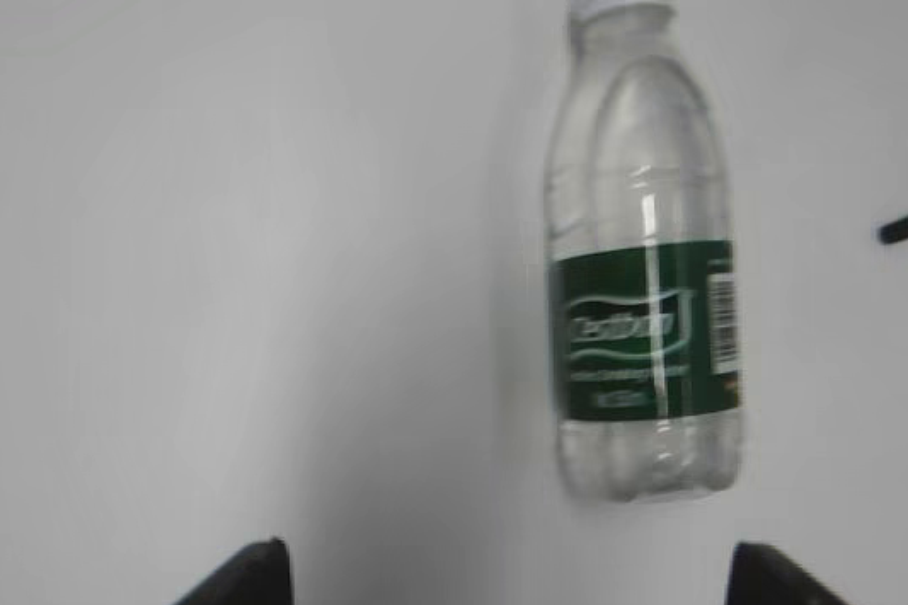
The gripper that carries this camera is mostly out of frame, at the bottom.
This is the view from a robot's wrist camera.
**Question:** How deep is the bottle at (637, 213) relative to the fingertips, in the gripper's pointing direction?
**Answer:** I'd say 6.1 in.

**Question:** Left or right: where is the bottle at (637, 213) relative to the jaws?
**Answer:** Right, I think.

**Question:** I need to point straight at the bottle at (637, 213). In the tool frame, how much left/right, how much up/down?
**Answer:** Move the gripper 1.6 in to the right and 1.1 in up.

